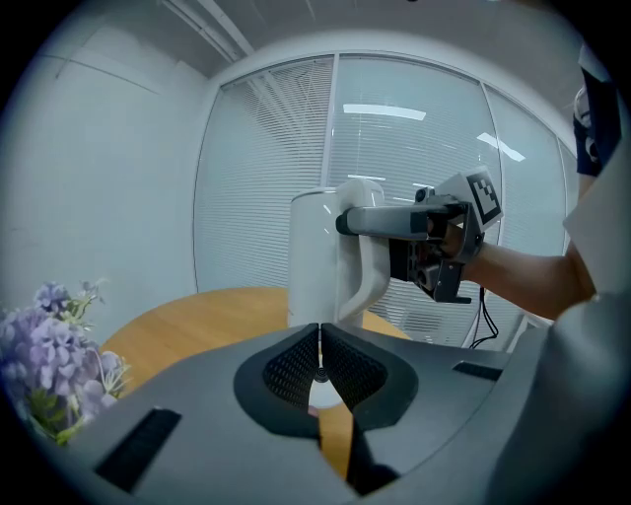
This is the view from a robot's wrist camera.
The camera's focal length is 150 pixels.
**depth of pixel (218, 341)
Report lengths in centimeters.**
32.8cm.

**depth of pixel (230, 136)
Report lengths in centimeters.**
82.9cm.

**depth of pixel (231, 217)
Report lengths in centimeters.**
91.1cm.

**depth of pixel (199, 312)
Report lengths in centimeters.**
42.0cm.

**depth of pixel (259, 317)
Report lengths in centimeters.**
46.8cm.

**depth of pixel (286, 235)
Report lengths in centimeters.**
84.9cm.

